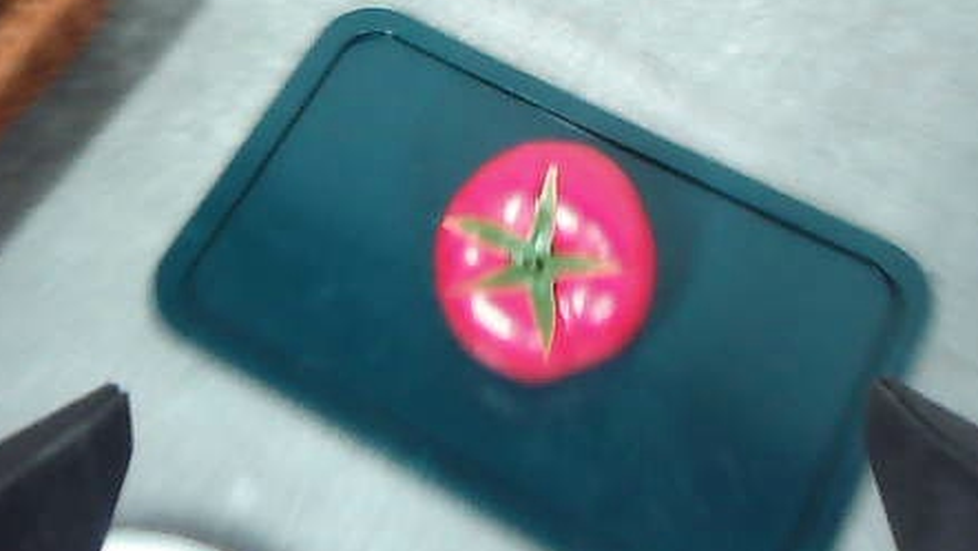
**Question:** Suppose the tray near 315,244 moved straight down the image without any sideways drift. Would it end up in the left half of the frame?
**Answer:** yes

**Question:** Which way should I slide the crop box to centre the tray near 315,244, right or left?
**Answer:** left

